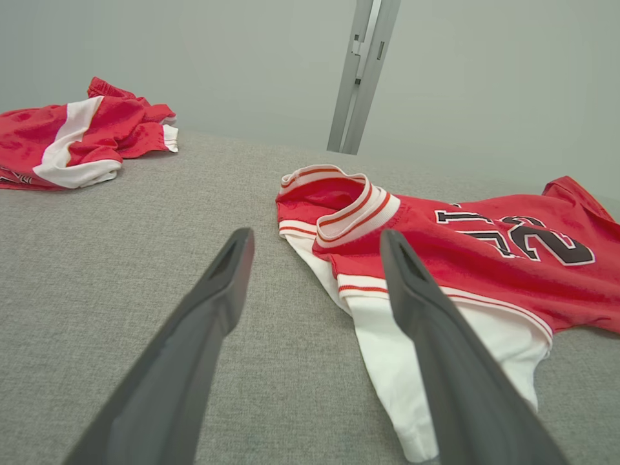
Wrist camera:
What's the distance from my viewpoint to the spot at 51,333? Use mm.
about 176 millimetres
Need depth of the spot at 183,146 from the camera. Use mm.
about 380 millimetres
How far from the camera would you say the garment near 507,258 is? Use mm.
about 244 millimetres
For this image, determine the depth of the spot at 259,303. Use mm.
about 215 millimetres
